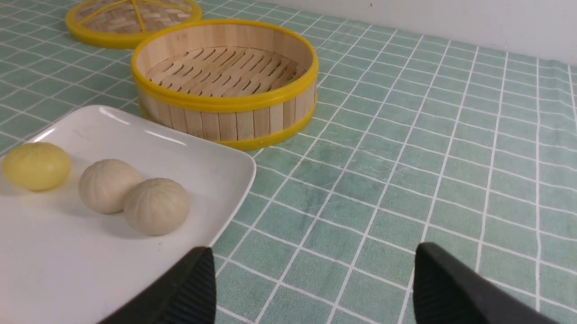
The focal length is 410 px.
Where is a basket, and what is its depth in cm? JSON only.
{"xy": [225, 71], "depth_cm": 55.2}
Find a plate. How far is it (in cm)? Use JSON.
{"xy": [81, 262], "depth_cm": 33.2}
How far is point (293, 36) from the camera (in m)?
0.56
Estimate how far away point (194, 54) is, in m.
0.58
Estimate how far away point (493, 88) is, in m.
0.60
